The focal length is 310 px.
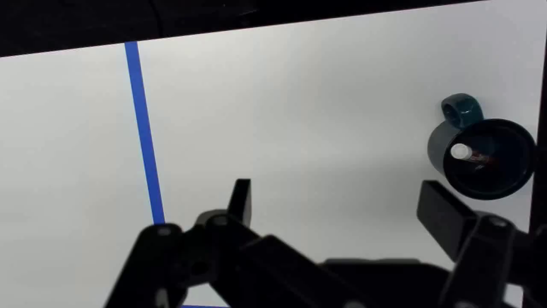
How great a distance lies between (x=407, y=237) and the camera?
51.5 centimetres

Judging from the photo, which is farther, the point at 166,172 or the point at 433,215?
the point at 166,172

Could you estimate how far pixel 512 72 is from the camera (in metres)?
0.44

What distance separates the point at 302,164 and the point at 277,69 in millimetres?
159

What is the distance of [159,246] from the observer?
0.10m

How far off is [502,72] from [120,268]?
2.422 feet

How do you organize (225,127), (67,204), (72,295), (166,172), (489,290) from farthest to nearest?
1. (72,295)
2. (67,204)
3. (166,172)
4. (225,127)
5. (489,290)

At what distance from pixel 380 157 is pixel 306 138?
0.395 feet

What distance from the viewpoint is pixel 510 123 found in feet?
1.21

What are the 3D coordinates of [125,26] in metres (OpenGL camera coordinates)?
(-0.543, 0.468, -1.137)

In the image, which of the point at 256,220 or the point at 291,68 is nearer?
the point at 291,68

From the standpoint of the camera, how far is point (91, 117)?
566mm

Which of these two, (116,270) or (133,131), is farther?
(116,270)

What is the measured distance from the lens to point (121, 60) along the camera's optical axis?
0.53 meters

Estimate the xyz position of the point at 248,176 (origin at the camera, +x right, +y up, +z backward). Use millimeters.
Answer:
(-46, -36, -540)

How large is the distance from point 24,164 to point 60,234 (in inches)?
6.12

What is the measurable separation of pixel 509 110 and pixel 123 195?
0.65m

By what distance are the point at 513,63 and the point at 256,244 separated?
499 mm

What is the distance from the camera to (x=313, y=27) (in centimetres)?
46.8

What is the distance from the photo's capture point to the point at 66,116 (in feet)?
1.89

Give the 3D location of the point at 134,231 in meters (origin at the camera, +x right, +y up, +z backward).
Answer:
(-0.271, -0.146, -0.604)

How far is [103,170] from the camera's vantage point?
58.7 cm

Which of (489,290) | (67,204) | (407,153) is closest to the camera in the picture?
(489,290)
